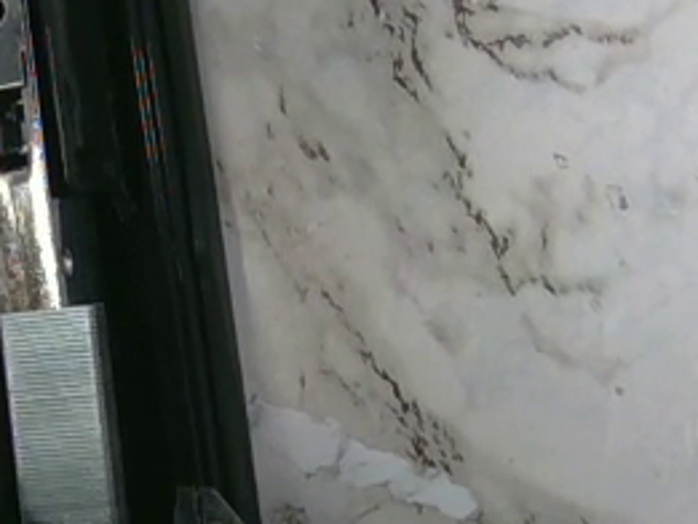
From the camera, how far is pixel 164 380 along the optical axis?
0.518 ft

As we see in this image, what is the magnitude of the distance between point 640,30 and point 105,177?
0.233ft

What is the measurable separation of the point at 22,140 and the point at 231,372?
46 millimetres

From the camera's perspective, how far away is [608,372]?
162 millimetres

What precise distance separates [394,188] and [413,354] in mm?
23

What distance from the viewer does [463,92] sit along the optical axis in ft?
0.540

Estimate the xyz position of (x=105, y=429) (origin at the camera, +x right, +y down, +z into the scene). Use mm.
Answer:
(-31, 21, 145)

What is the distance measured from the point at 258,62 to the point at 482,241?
41 millimetres

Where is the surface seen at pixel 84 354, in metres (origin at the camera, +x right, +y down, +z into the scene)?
(-0.034, 0.012, 0.145)

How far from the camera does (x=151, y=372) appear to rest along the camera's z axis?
15.7 centimetres

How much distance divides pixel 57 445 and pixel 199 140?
0.050 meters

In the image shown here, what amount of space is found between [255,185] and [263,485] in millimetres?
45

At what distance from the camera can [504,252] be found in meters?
0.165

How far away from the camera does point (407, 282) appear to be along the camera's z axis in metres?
0.168

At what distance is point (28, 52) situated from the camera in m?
0.148

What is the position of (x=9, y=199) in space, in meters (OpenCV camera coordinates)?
(-0.045, -0.008, 0.149)

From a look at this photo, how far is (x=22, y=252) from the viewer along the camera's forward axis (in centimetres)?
14.8

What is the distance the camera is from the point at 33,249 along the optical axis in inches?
5.82
